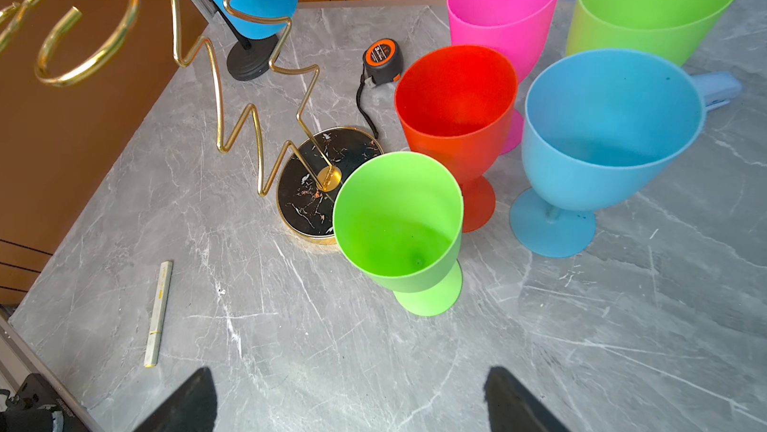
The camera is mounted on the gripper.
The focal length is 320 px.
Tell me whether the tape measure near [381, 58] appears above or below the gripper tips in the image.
above
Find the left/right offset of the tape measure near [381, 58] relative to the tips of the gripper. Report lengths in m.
right 0.039 metres
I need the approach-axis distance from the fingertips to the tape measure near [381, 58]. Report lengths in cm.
approx. 42.8 centimetres
